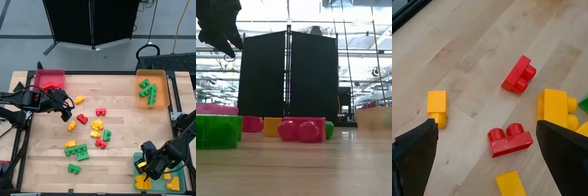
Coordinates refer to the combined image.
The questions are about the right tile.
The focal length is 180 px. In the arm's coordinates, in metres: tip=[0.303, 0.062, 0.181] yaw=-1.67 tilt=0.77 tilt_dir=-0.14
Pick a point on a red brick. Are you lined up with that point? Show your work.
Red brick: at (510, 139)
Spot straight below the gripper: (472, 160)
Error right in the image ≈ 0.056 m
Error up in the image ≈ 0.029 m
Image right, in the arm's axes = (cos(yaw), sin(yaw)) = (cos(-1.67), sin(-1.67)) = (-0.099, -0.995)
Image up, in the arm's axes = (-sin(yaw), cos(yaw)) = (0.995, -0.099)
Move = error right · image right + error up · image up = 0.056 · (-0.099, -0.995) + 0.029 · (0.995, -0.099) = (0.023, -0.059) m
New position = tip + move = (0.303, 0.062) + (0.023, -0.059) = (0.326, 0.003) m
Length of the move = √(0.023² + (-0.059)²) = 0.063 m
Lined up (within 0.02 m)? 0.063 ≥ 0.02, so no
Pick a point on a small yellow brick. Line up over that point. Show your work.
Small yellow brick: at (437, 106)
Spot straight below the gripper: (472, 160)
Error right in the image ≈ -0.057 m
Error up in the image ≈ 0.081 m
Image right, in the arm's axes = (cos(yaw), sin(yaw)) = (cos(-1.67), sin(-1.67)) = (-0.099, -0.995)
Image up, in the arm's axes = (-sin(yaw), cos(yaw)) = (0.995, -0.099)
Move = error right · image right + error up · image up = -0.057 · (-0.099, -0.995) + 0.081 · (0.995, -0.099) = (0.086, 0.049) m
New position = tip + move = (0.303, 0.062) + (0.086, 0.049) = (0.389, 0.111) m
Length of the move = √(0.086² + 0.049²) = 0.099 m
Already lined up (within 0.02 m)? 0.099 ≥ 0.02, so no
